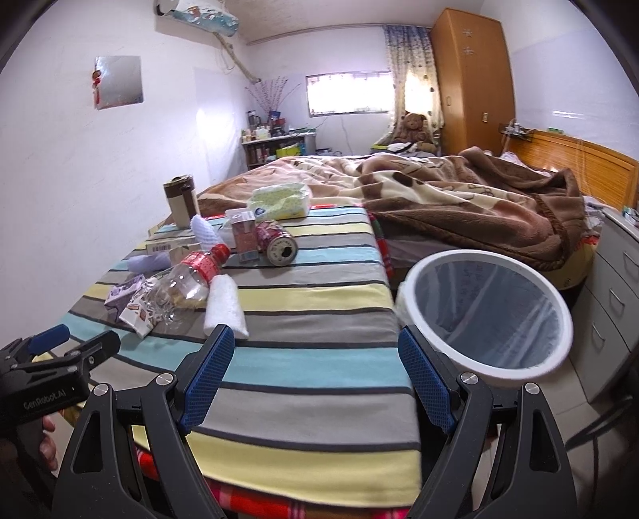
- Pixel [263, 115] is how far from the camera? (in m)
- 2.47 meters
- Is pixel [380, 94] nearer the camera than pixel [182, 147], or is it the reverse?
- pixel [182, 147]
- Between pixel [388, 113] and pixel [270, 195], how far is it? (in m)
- 2.46 meters
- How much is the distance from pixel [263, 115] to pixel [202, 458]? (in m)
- 3.05 meters
